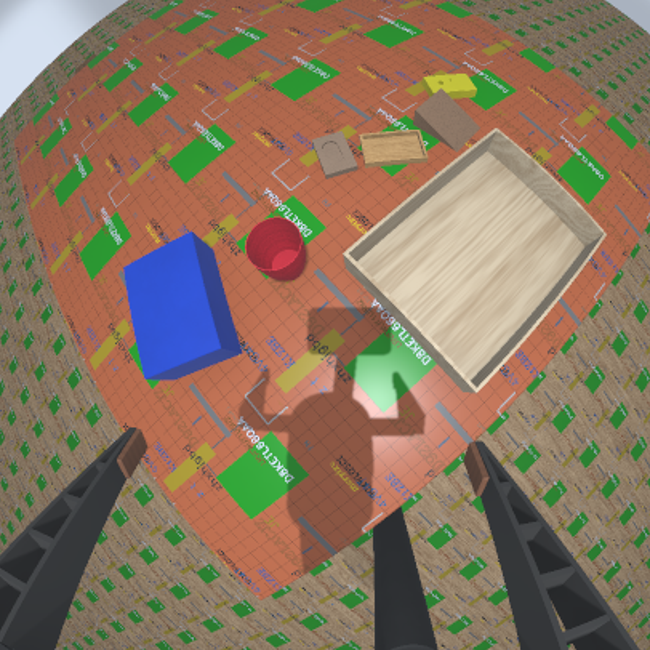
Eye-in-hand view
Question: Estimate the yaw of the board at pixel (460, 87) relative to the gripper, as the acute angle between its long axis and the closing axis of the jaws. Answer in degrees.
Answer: 16 degrees

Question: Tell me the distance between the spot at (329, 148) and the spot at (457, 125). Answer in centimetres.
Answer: 18.7cm

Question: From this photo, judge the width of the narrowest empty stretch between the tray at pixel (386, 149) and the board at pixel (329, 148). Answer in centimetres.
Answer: 1.0cm

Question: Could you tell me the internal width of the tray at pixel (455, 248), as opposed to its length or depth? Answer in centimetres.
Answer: 19.1cm

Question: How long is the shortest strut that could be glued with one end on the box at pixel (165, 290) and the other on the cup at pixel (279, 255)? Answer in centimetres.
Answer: 5.7cm

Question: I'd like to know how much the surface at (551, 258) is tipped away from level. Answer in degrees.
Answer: 0 degrees

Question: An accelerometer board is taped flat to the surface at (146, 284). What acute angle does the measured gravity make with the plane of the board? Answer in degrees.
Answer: 90 degrees

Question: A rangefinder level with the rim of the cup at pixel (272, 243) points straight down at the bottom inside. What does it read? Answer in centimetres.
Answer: 6.8cm

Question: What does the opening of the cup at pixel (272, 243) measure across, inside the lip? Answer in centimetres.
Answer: 5.8cm

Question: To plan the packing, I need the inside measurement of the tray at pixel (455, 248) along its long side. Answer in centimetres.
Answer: 26.6cm

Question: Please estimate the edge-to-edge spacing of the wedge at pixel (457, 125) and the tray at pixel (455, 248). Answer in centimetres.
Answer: 2.3cm

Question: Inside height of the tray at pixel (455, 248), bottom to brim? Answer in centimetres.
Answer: 4.7cm

